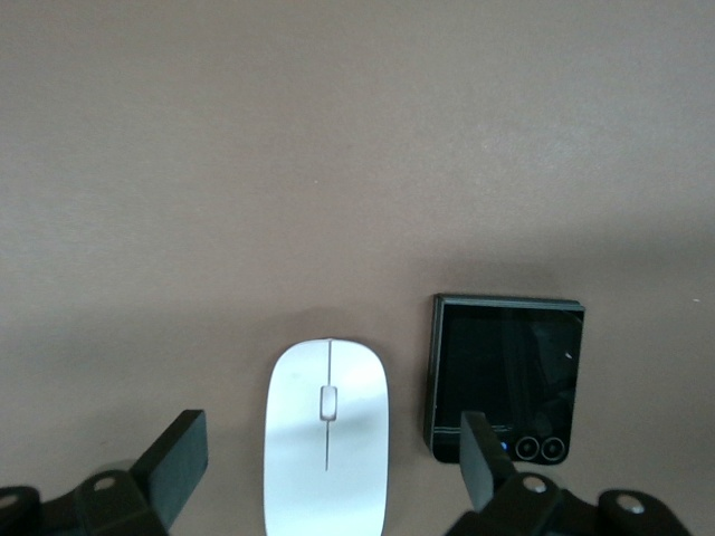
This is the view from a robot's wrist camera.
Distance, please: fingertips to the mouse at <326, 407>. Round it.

The fingertips are 3 cm from the mouse at <326, 407>.

